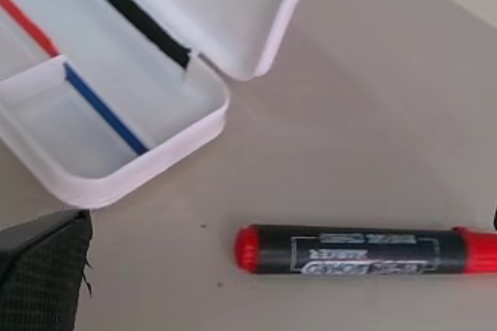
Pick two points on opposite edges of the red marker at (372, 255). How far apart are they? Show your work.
Physical span ≈ 1.9 cm
Endpoints: (372, 228), (372, 273)
Span in pixels = 273 − 228 = 45 px
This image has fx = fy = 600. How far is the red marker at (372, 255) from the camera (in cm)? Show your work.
Distance = focal length × physical span ÷ span in pixels = 600 × 1.9 ÷ 45 = 25.3 cm
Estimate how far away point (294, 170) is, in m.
0.271
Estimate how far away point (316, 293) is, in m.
0.240
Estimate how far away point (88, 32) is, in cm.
28.3
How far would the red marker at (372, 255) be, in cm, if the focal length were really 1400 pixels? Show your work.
Distance = focal length × physical span ÷ span in pixels = 1400 × 1.9 ÷ 45 = 59.1 cm
